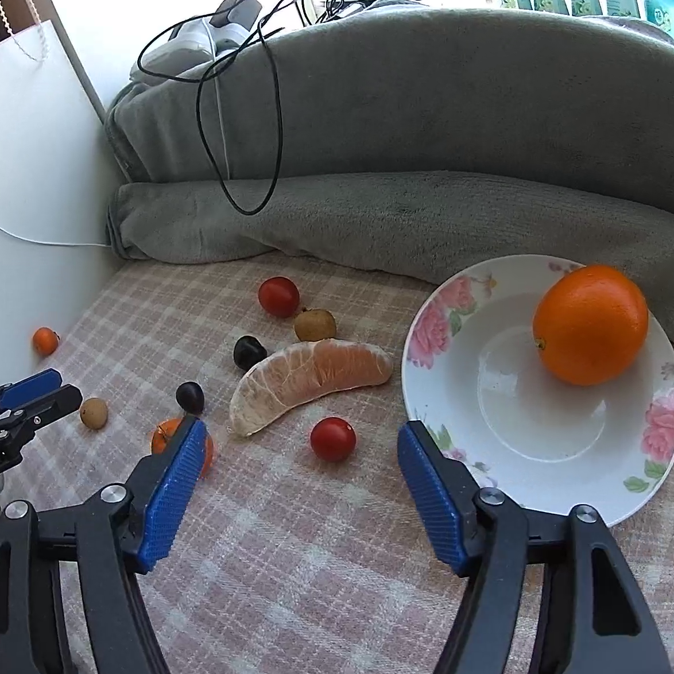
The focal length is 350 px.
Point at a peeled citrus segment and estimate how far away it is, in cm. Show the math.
Pixel: (313, 379)
Opposite edges: (229, 406), (379, 348)
Span in the image = √((379 − 229)² + (406 − 348)²) = 161 px
Real span ≈ 10.0 cm
Distance from the camera = focal length × real span / span in the image = 350 × 10.0 / 161 = 21.7 cm
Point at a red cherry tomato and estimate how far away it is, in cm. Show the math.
Pixel: (333, 440)
Opposite edges: (316, 423), (349, 456)
Span in the image = √((349 − 316)² + (456 − 423)²) = 47 px
Real span ≈ 2.6 cm
Distance from the camera = focal length × real span / span in the image = 350 × 2.6 / 47 = 19.4 cm
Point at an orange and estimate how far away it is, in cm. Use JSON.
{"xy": [589, 325], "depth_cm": 13.1}
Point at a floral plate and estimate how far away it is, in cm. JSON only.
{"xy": [543, 464], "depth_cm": 14.2}
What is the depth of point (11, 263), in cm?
32.9
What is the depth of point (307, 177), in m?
0.285
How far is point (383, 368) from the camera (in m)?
0.211
